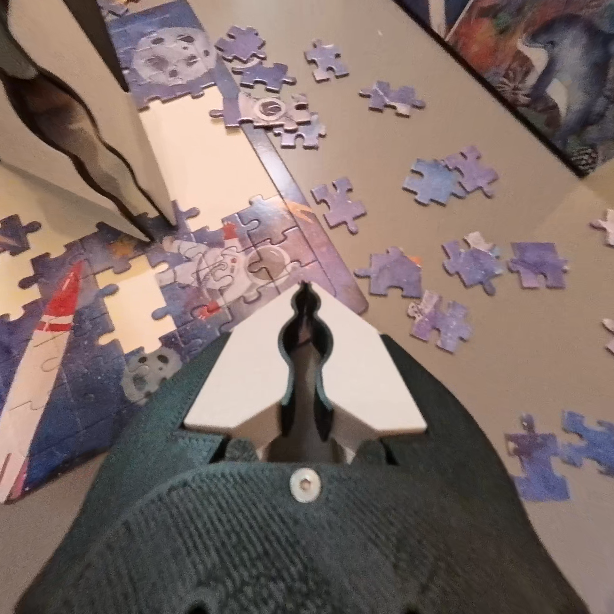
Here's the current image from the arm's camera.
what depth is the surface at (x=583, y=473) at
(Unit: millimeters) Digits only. 138
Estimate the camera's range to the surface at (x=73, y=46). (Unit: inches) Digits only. 4.4
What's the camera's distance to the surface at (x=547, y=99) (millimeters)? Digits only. 179
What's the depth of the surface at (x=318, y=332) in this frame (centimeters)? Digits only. 10.5
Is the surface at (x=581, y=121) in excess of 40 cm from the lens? no
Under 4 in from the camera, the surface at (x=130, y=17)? no
